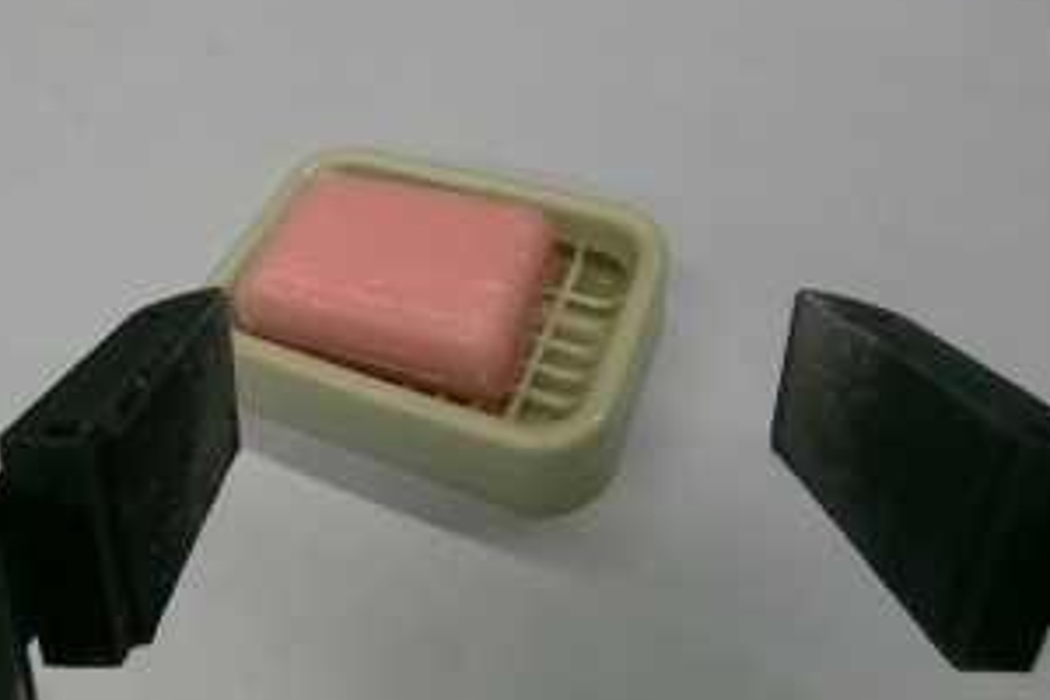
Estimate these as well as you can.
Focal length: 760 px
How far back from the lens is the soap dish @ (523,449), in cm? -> 17.8
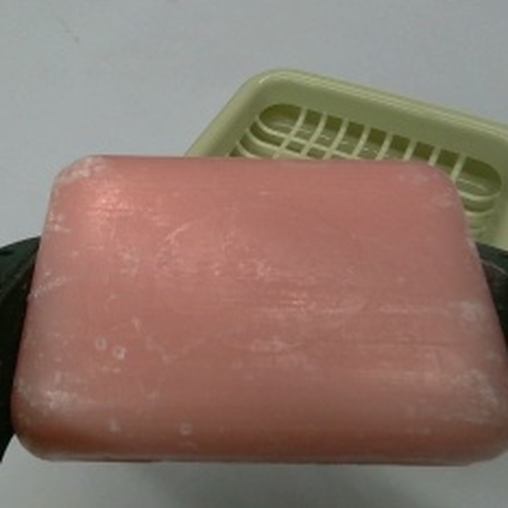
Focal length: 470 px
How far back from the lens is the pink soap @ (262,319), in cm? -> 7.1
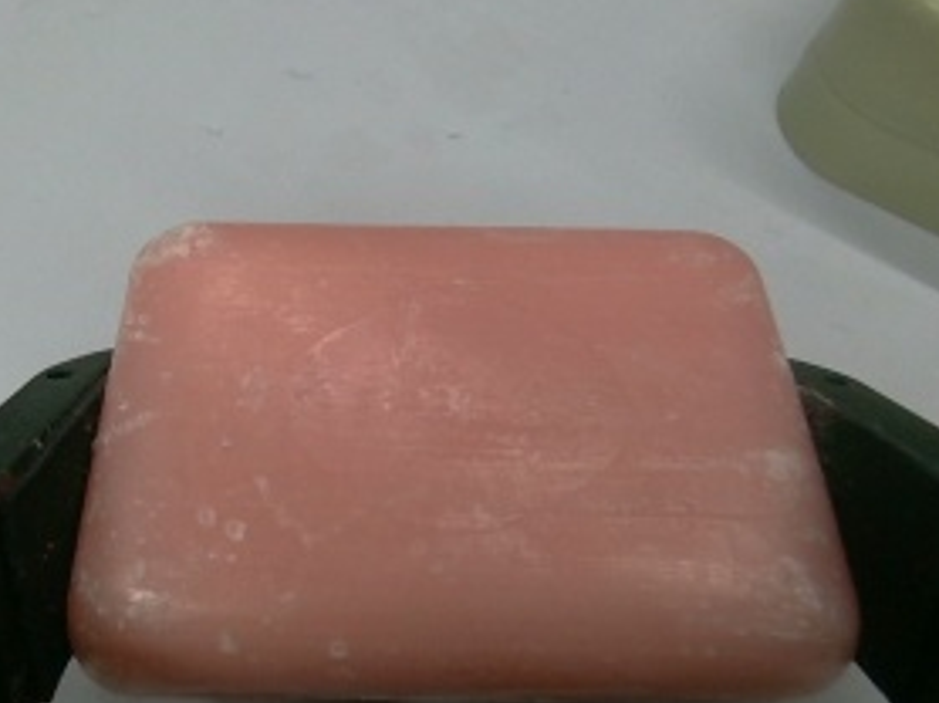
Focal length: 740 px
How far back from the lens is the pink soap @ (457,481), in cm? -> 6.9
